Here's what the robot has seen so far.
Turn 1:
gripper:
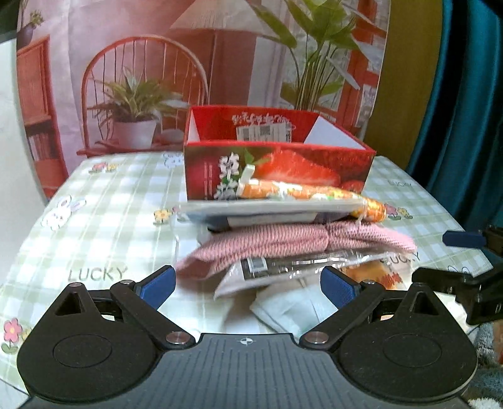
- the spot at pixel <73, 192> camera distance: 15.5 inches.
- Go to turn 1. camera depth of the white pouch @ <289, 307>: 8.8 inches.
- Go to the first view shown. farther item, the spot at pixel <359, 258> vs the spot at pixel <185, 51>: The spot at pixel <185, 51>.
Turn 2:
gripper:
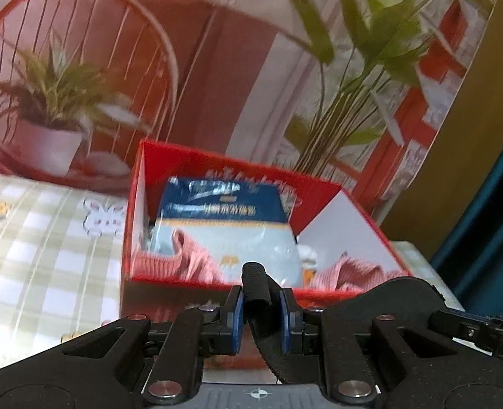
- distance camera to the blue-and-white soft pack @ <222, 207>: 13.9 inches.
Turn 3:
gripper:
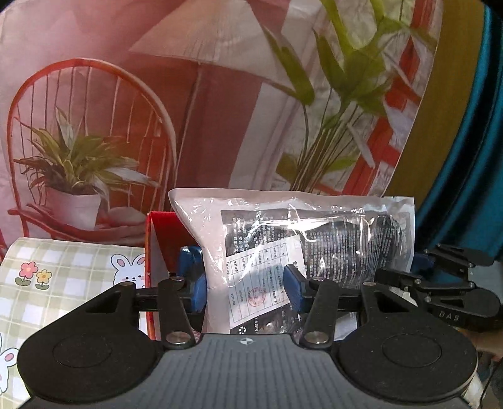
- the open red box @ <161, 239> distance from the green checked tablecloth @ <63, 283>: 7.3 inches.
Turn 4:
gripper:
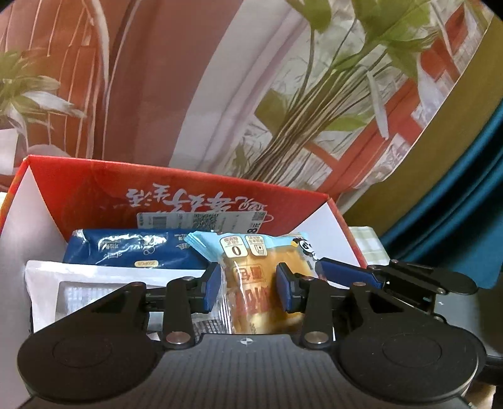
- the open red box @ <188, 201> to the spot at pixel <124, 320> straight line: 5.4 inches.
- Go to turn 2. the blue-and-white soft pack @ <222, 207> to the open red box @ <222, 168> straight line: 3.0 inches.
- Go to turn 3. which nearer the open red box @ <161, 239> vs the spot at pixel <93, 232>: The open red box @ <161, 239>.
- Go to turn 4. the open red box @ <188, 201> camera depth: 7.6 inches.
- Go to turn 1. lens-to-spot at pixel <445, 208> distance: 19.5 inches.
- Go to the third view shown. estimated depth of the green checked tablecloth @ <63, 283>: 10.5 inches.
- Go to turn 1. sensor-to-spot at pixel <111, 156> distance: 20.8 inches.
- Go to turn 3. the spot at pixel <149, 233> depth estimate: 9.8 inches.
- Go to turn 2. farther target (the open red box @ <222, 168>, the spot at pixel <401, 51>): The spot at pixel <401, 51>.
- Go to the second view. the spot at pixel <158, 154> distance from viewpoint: 14.8 inches.
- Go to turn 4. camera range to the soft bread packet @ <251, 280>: 5.3 inches.
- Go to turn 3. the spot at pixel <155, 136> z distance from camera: 13.8 inches.
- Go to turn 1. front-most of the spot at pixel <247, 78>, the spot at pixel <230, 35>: The spot at pixel <230, 35>.
